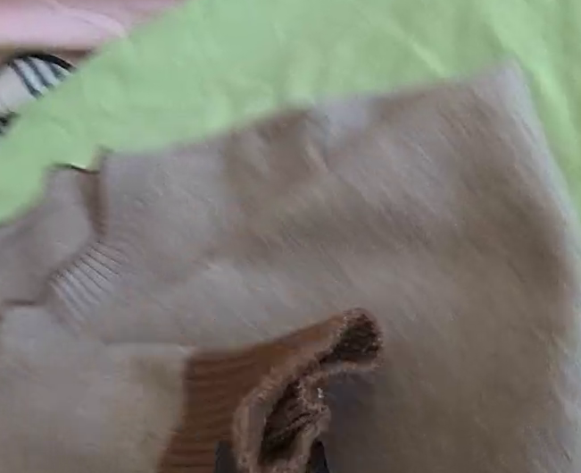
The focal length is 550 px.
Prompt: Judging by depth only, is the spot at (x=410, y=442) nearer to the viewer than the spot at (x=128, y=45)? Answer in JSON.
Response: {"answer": true}

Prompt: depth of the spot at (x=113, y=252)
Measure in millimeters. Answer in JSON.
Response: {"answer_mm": 239}

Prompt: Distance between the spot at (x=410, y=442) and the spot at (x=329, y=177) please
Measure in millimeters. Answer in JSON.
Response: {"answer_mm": 98}

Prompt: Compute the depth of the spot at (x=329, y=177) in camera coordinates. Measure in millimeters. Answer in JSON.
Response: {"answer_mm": 186}

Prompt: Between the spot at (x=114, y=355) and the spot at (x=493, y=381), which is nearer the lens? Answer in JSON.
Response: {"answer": "spot at (x=493, y=381)"}

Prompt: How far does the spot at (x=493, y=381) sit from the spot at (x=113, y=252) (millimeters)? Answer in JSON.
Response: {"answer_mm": 182}

